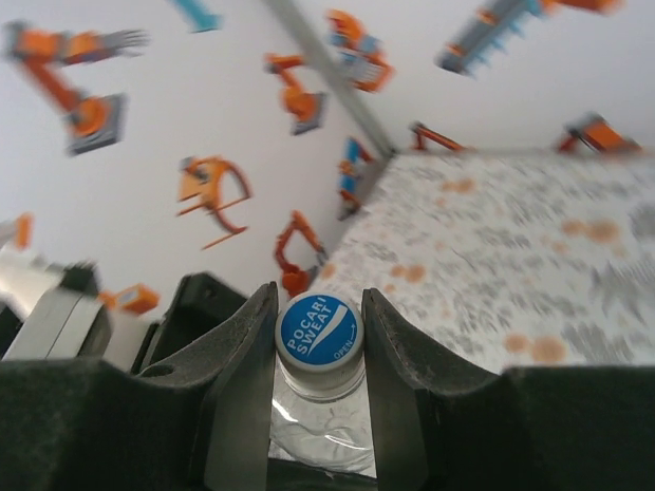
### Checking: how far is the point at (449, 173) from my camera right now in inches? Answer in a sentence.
The z-distance from the camera to the point at (449, 173) is 33.5 inches.

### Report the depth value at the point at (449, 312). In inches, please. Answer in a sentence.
Measured from the camera, the point at (449, 312) is 26.2 inches away.

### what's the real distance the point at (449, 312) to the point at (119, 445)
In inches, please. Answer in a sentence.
The direct distance between the point at (449, 312) and the point at (119, 445) works out to 26.3 inches.

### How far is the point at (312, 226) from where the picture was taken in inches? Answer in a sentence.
The point at (312, 226) has a depth from the camera of 38.0 inches.

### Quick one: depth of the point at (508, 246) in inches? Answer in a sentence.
In this image, the depth of the point at (508, 246) is roughly 26.3 inches.

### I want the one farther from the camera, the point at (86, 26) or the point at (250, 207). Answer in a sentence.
In terms of distance to the camera, between the point at (86, 26) and the point at (250, 207) the larger belongs to the point at (250, 207).

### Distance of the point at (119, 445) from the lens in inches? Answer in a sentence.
The range from the camera to the point at (119, 445) is 1.6 inches.

